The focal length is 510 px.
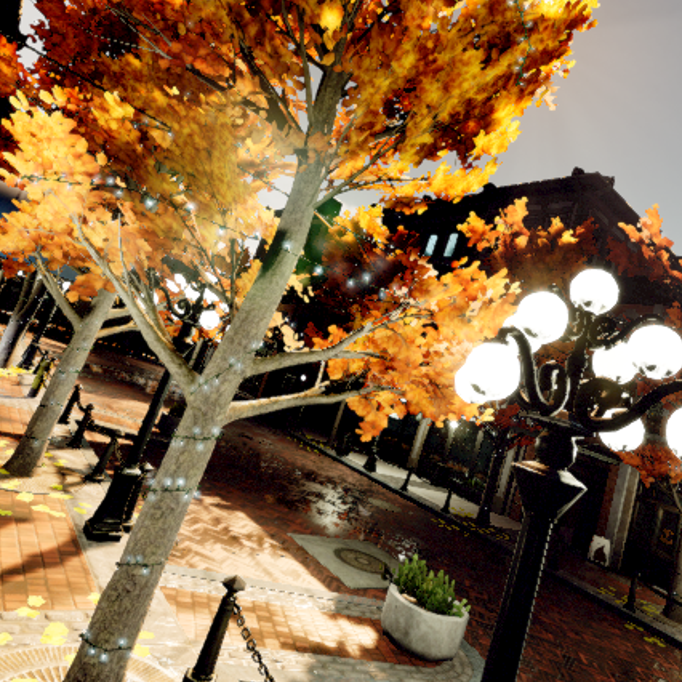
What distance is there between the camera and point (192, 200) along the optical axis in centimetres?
461

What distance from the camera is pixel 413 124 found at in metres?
4.16

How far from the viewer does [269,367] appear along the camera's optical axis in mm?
4305

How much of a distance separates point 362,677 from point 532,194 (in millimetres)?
21661

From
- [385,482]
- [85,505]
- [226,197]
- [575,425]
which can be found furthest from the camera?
[385,482]

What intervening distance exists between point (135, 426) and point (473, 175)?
41.0ft

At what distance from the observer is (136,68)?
738 cm

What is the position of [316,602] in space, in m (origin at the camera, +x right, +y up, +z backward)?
(-0.26, -3.32, -7.11)

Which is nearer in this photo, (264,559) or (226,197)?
(226,197)

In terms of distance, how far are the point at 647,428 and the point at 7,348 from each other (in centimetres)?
2055

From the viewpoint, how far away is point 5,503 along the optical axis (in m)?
7.44

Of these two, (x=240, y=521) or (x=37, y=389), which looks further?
(x=37, y=389)

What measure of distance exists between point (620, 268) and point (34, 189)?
14.8 metres

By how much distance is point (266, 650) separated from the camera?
18.5ft

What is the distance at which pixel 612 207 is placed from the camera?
2100 centimetres

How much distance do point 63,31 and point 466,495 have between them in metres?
18.9

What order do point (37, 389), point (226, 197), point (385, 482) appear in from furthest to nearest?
point (385, 482) > point (37, 389) > point (226, 197)

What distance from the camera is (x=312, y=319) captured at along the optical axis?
113ft

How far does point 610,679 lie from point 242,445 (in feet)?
40.8

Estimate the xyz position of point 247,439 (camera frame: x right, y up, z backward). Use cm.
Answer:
(-321, -341, -1945)

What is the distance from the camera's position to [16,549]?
631 cm

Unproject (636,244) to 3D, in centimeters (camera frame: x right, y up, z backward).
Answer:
(1426, 466, -2275)

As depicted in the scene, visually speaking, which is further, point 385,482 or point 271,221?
point 385,482
